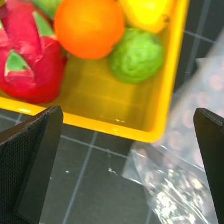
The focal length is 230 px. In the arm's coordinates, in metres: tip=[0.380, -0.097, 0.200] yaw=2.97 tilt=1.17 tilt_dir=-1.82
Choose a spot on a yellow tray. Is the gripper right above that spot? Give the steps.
Yellow tray: at (173, 62)
Where the gripper would land: (111, 131)
Offset right in the image ≈ 0.077 m
Offset up in the image ≈ 0.085 m
Image right, in the arm's axes = (cos(yaw), sin(yaw)) = (cos(2.97), sin(2.97)) = (-0.985, 0.171)
Image up, in the arm's axes = (-sin(yaw), cos(yaw)) = (-0.171, -0.985)
Move = offset right * image right + offset up * image up = 0.077 * (-0.985, 0.171) + 0.085 * (-0.171, -0.985) = (-0.090, -0.071) m
New position = tip + move = (0.380, -0.097) + (-0.090, -0.071) = (0.290, -0.168) m
Distance to move = sqrt((-0.090)^2 + (-0.071)^2) = 0.115 m
Lined up (within 0.02 m)? 0.115 >= 0.02, so no
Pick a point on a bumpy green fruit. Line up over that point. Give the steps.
Bumpy green fruit: at (136, 54)
Where the gripper would land: (111, 131)
Offset right in the image ≈ 0.026 m
Offset up in the image ≈ 0.089 m
Image right, in the arm's axes = (cos(yaw), sin(yaw)) = (cos(2.97), sin(2.97)) = (-0.985, 0.171)
Image up, in the arm's axes = (-sin(yaw), cos(yaw)) = (-0.171, -0.985)
Move = offset right * image right + offset up * image up = 0.026 * (-0.985, 0.171) + 0.089 * (-0.171, -0.985) = (-0.041, -0.083) m
New position = tip + move = (0.380, -0.097) + (-0.041, -0.083) = (0.339, -0.180) m
Distance to move = sqrt((-0.041)^2 + (-0.083)^2) = 0.093 m
Lined up already (within 0.02 m)? 0.093 >= 0.02, so no
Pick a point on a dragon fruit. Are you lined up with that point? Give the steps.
Dragon fruit: at (18, 57)
Where the gripper would land: (111, 131)
Offset right in the image ≈ -0.097 m
Offset up in the image ≈ 0.067 m
Image right, in the arm's axes = (cos(yaw), sin(yaw)) = (cos(2.97), sin(2.97)) = (-0.985, 0.171)
Image up, in the arm's axes = (-sin(yaw), cos(yaw)) = (-0.171, -0.985)
Move = offset right * image right + offset up * image up = -0.097 * (-0.985, 0.171) + 0.067 * (-0.171, -0.985) = (0.084, -0.083) m
New position = tip + move = (0.380, -0.097) + (0.084, -0.083) = (0.464, -0.180) m
Distance to move = sqrt(0.084^2 + (-0.083)^2) = 0.118 m
Lined up (within 0.02 m)? 0.118 >= 0.02, so no
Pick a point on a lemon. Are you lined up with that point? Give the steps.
Lemon: at (145, 1)
Where the gripper would land: (111, 131)
Offset right in the image ≈ 0.039 m
Offset up in the image ≈ 0.162 m
Image right, in the arm's axes = (cos(yaw), sin(yaw)) = (cos(2.97), sin(2.97)) = (-0.985, 0.171)
Image up, in the arm's axes = (-sin(yaw), cos(yaw)) = (-0.171, -0.985)
Move = offset right * image right + offset up * image up = 0.039 * (-0.985, 0.171) + 0.162 * (-0.171, -0.985) = (-0.066, -0.153) m
New position = tip + move = (0.380, -0.097) + (-0.066, -0.153) = (0.314, -0.250) m
Distance to move = sqrt((-0.066)^2 + (-0.153)^2) = 0.167 m
Lined up (within 0.02 m)? 0.167 >= 0.02, so no
